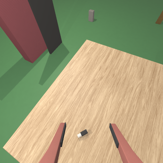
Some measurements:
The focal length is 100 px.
Given 1000 millimetres, is the plug at (82,133) nearer the camera than that? (Y/N) Y
Which is the more faraway one, the spot at pixel (95,45) or the spot at pixel (30,101)? the spot at pixel (30,101)
Can you measure the spot at pixel (30,101) to the plug at (82,133)? Roughly is fine. Write numbers in words. one thousand two hundred forty-one millimetres
Estimate the distance between the camera and the spot at pixel (92,81). Roughly is fine. Write numbers in words. five hundred thirty-eight millimetres
How far into the scene is the spot at pixel (98,145), counting from the camera? Roughly is fine. Write numbers in words. three hundred ninety-six millimetres
please estimate depth for the spot at pixel (96,93)
Roughly is fine. Write numbers in words. five hundred three millimetres
